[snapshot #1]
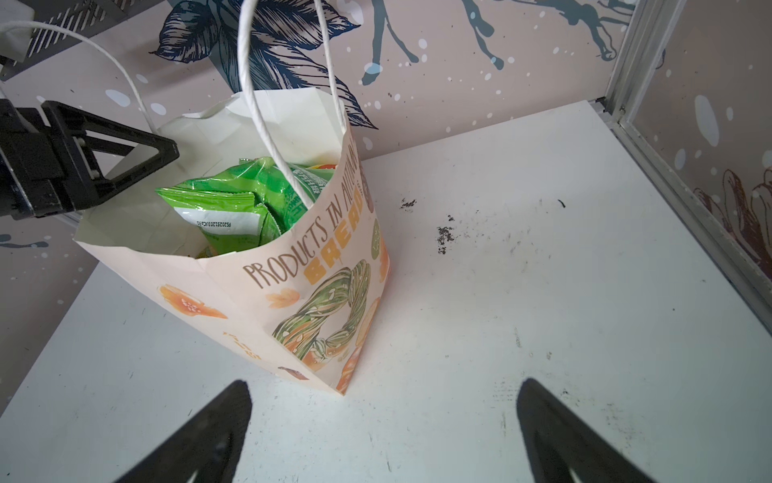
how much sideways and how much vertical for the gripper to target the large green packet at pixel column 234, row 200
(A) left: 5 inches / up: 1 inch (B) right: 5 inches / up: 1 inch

(A)

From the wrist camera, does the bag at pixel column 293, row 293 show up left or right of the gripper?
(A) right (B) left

(B)

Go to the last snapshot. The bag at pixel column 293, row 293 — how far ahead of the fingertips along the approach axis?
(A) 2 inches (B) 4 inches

(B)

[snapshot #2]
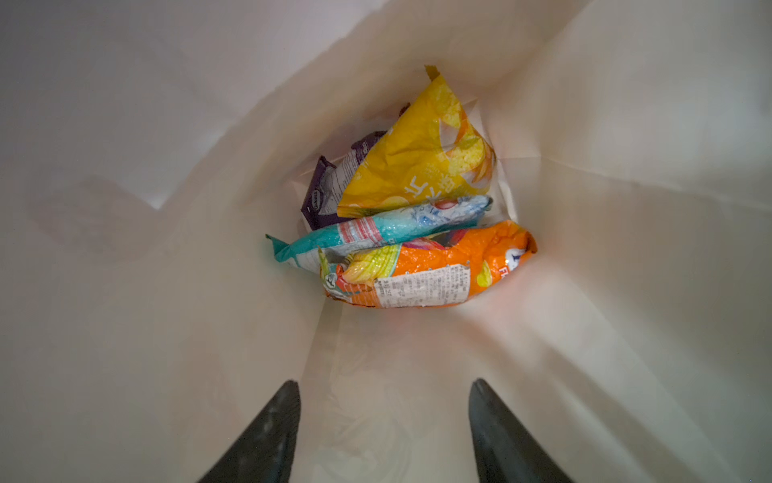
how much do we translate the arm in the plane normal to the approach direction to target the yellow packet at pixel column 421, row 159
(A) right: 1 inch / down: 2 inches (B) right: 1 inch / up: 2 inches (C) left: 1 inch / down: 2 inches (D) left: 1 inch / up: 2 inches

(B)

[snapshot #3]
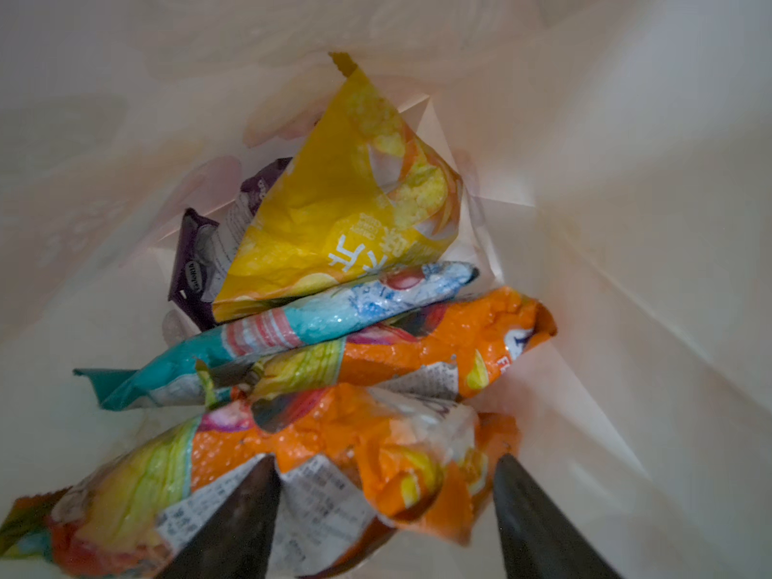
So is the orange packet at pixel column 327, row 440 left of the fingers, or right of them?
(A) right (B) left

(B)

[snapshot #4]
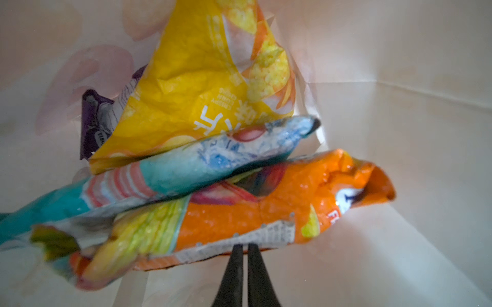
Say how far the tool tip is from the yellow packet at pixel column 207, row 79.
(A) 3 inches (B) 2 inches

(A)

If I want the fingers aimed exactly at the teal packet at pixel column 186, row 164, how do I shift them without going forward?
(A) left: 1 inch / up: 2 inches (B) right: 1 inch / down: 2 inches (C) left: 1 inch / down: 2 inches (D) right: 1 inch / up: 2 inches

(A)

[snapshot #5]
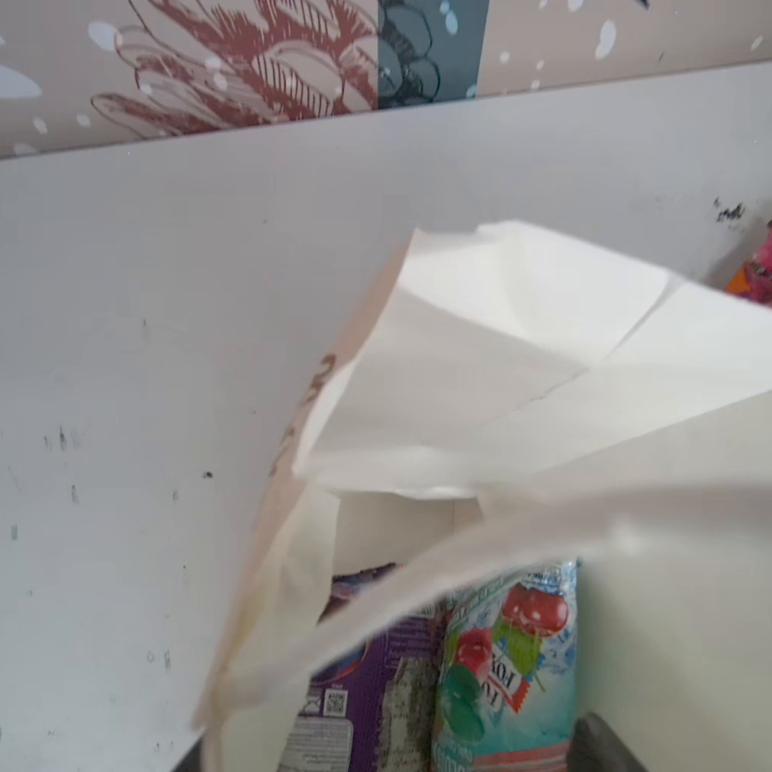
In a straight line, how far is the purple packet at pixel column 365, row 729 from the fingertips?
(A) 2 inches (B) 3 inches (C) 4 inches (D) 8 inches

(D)

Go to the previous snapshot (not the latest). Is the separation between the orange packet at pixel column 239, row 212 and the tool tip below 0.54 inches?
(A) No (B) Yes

(A)

